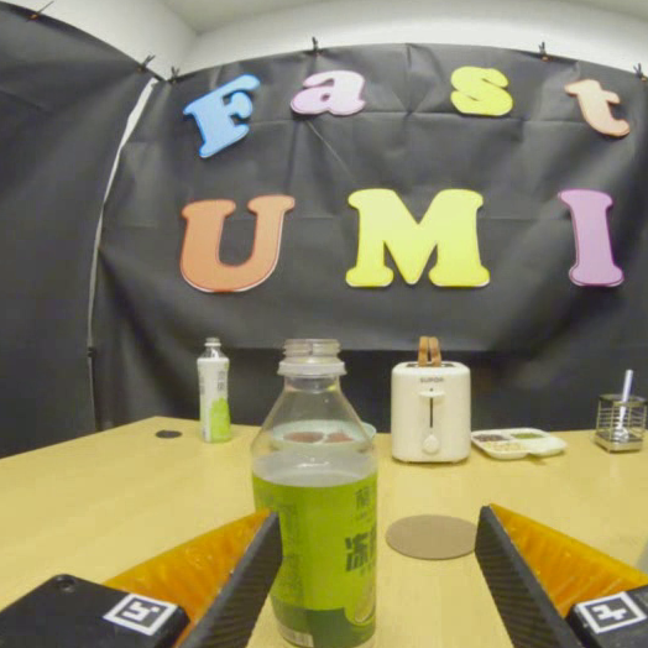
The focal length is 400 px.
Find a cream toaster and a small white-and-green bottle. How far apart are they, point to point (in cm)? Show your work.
Cream toaster: pixel (432, 411), depth ≈ 59.5 cm
Small white-and-green bottle: pixel (215, 391), depth ≈ 68.3 cm
Offset in the image plane ≈ 38.1 cm
Depth offset = 68.3 − 59.5 = 8.8 cm
Distance = √(offset in the image plane² + depth offset²) = √(38.1² + 8.8²) = 39.1 cm
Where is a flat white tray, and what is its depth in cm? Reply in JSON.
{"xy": [520, 442], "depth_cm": 63.9}
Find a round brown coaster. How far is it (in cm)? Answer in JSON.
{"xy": [432, 536], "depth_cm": 33.5}
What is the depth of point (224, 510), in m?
0.37
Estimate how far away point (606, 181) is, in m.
0.88
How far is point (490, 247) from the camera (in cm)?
90.0
